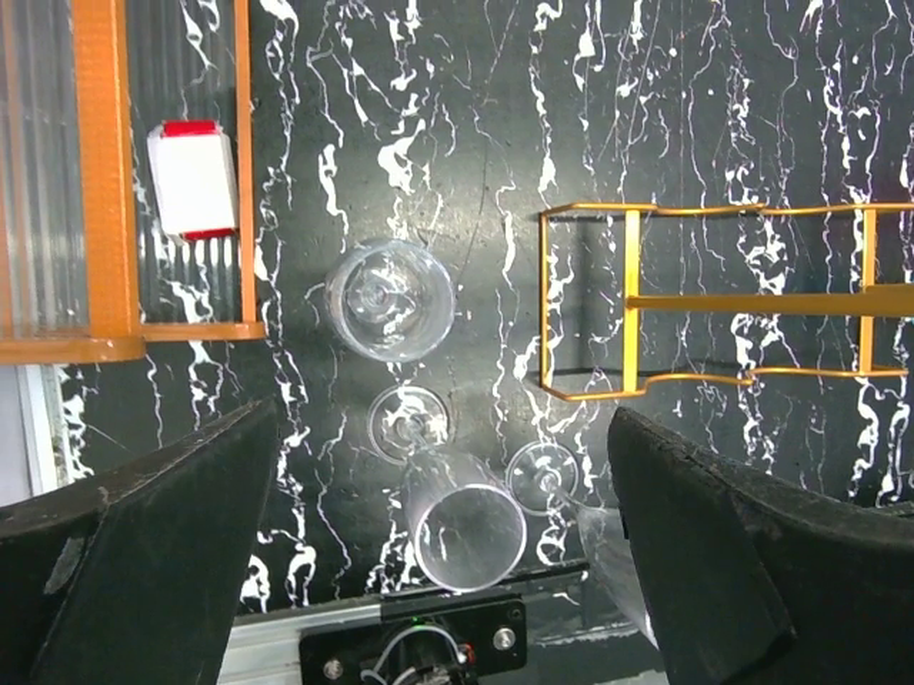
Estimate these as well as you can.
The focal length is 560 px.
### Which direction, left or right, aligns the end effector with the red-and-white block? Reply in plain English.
For alignment with the red-and-white block, the direction of travel is left.

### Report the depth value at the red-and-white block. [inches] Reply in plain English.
As far as I can tell, the red-and-white block is 15.2 inches from the camera.

